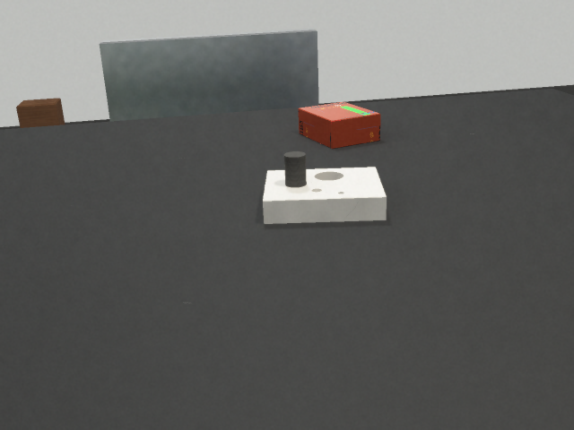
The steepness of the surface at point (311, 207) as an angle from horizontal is 90°.
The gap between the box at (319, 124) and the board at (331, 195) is 13 cm.
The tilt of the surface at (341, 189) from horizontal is 0°.
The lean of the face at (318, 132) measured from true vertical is 0°.
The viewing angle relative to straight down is 69°.
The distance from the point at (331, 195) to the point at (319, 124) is 23 cm.
